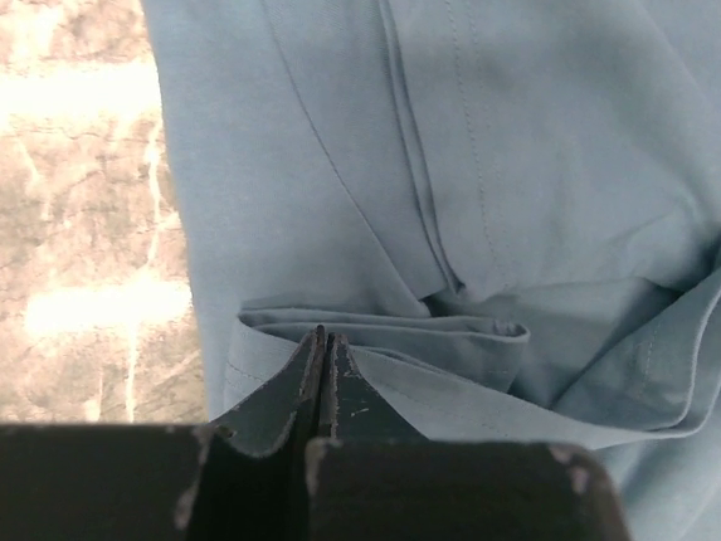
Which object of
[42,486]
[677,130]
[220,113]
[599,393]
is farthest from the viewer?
[599,393]

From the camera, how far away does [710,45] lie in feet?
0.563

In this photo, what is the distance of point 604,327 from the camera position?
193 millimetres

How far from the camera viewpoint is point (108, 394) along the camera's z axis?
177mm

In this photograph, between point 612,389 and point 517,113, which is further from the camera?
point 612,389

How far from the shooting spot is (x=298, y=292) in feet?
0.546

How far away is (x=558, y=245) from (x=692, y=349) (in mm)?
60

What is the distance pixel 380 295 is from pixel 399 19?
87 millimetres

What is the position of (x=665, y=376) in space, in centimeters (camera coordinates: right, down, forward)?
(11.1, 3.9, 18.0)

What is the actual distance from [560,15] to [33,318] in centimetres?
20.0

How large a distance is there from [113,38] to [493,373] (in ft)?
0.547

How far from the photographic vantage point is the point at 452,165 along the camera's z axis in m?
0.165

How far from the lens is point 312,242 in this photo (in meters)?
0.162

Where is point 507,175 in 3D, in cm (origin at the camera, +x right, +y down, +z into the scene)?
(5.0, -3.2, 17.0)

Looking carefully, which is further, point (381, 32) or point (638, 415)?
point (638, 415)

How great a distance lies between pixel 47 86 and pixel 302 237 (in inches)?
3.48

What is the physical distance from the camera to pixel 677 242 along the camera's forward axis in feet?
0.613

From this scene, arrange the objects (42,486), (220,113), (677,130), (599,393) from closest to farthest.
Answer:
(42,486)
(220,113)
(677,130)
(599,393)

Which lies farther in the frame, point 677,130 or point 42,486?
point 677,130

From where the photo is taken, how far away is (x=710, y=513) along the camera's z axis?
0.672 feet

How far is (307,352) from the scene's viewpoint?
0.122 m

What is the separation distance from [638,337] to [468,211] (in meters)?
0.084

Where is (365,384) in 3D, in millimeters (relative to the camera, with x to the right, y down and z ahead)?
(1, 24, 101)
